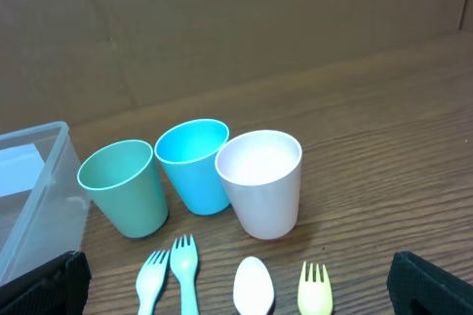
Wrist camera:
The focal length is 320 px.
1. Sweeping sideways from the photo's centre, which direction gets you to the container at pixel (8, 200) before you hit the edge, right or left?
left
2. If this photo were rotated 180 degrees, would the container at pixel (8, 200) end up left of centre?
no
